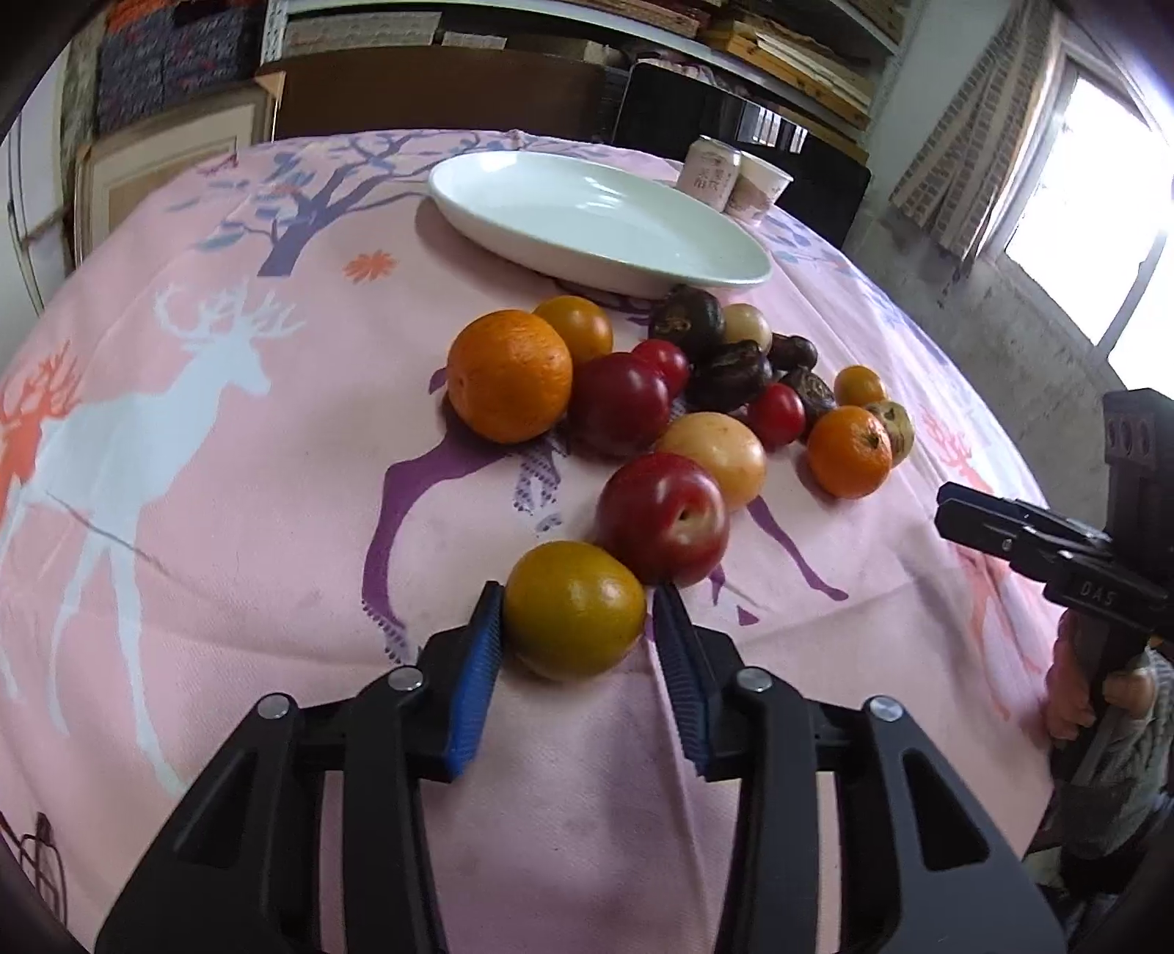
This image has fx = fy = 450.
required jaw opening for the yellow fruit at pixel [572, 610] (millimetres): 35
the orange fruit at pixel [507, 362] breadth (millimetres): 43
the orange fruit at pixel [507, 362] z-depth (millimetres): 139
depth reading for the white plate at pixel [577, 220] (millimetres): 307
